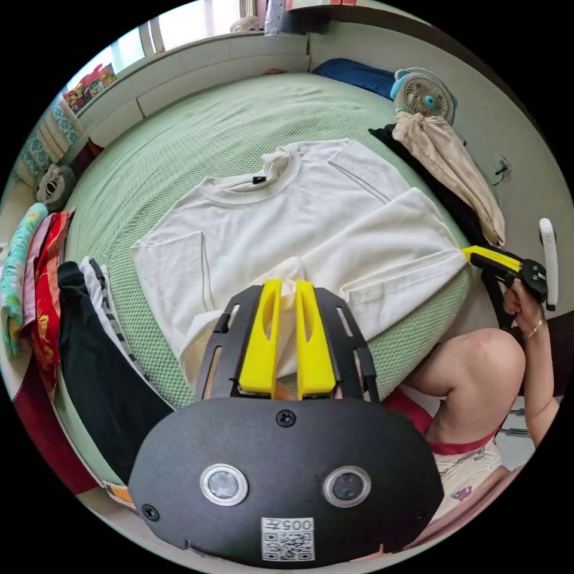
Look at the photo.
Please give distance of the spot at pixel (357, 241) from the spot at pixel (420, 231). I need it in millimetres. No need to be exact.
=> 143 millimeters
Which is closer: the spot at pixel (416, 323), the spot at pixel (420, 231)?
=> the spot at pixel (416, 323)
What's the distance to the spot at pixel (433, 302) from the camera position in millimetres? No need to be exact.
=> 208 millimeters
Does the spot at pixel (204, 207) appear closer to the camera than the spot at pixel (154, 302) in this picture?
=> no
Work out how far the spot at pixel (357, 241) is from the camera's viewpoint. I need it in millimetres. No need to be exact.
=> 224 millimeters
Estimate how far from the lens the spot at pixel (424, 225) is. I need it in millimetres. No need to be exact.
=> 238 millimeters
